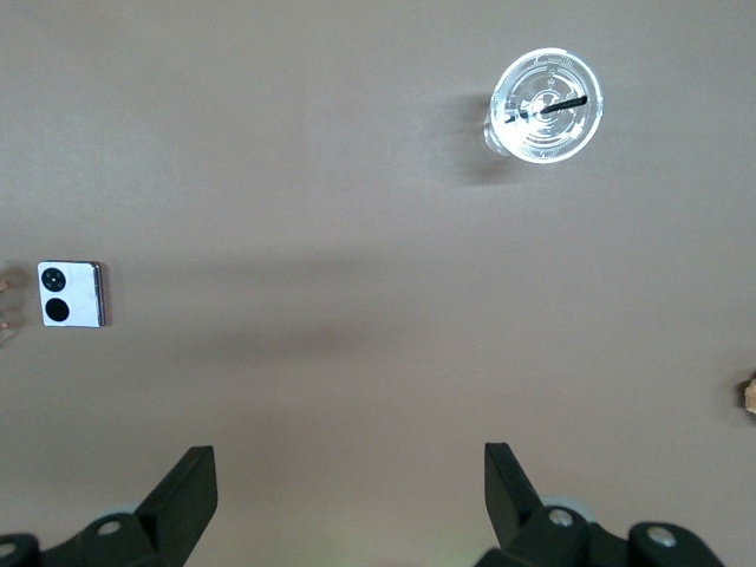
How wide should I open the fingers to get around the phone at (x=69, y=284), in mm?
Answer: Probably around 80 millimeters.
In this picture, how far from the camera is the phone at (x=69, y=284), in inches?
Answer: Estimated at 22.8 inches.
